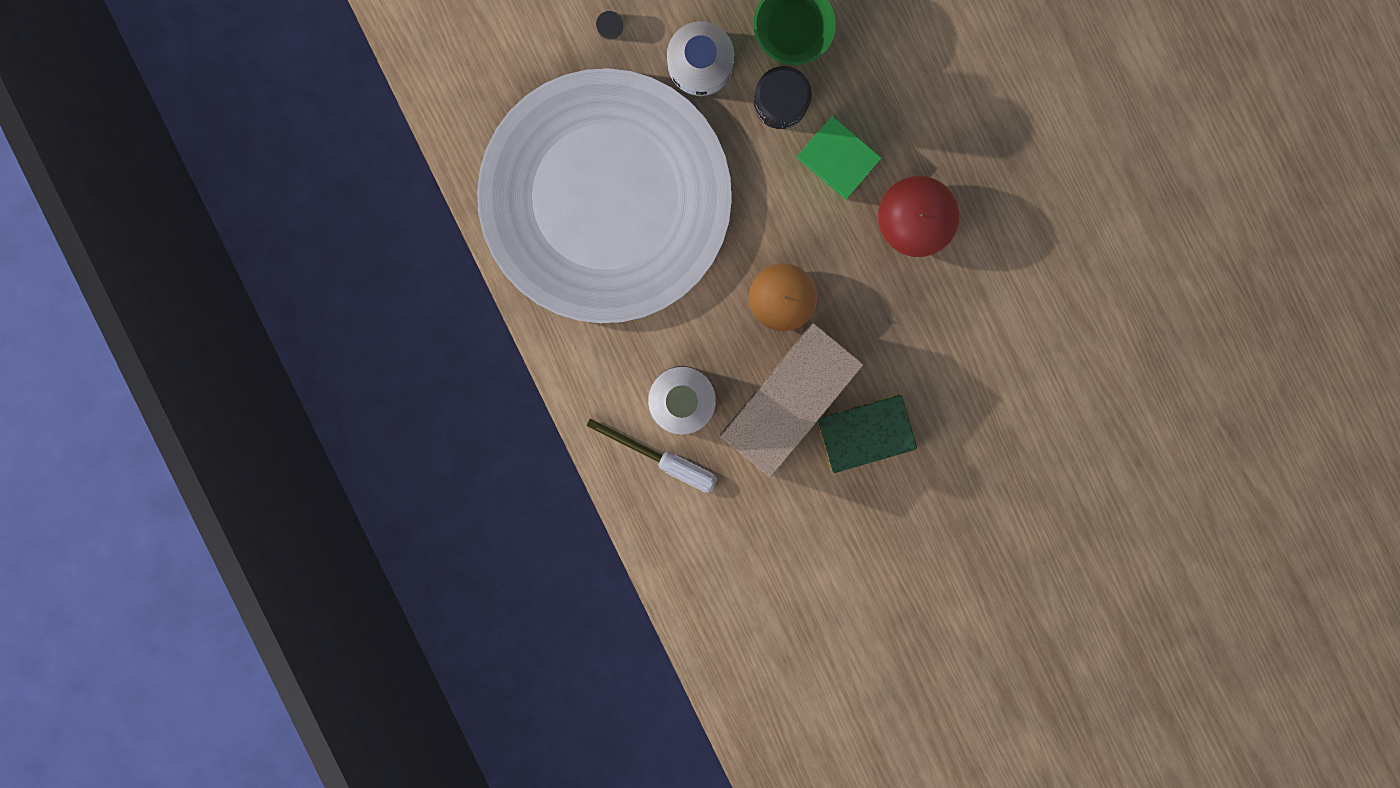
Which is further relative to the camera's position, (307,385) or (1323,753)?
(307,385)

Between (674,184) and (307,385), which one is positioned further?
(307,385)

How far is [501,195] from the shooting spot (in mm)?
3765

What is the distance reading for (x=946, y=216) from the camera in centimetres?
371.5

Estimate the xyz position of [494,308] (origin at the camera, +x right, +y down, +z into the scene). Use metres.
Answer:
(-0.249, -0.103, 4.688)

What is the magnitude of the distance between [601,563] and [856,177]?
1.070 metres

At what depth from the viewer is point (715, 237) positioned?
375.9 cm

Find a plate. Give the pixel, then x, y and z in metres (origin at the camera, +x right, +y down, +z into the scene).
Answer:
(604, 195), at (-0.093, -0.193, 3.776)

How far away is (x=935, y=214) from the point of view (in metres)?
3.710

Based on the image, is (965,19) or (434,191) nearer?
(965,19)

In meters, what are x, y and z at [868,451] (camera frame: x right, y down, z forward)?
(0.163, 0.056, 3.753)

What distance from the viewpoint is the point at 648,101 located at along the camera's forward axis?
3.763 m

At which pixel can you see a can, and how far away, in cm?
(782, 97), 364.5 cm

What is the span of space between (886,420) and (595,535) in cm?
100.0

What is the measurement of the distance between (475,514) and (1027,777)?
1.103 meters

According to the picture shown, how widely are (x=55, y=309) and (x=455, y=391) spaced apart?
0.494 meters

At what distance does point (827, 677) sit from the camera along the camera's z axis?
3789mm

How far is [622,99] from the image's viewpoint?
12.355 ft

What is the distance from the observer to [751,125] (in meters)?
3.779
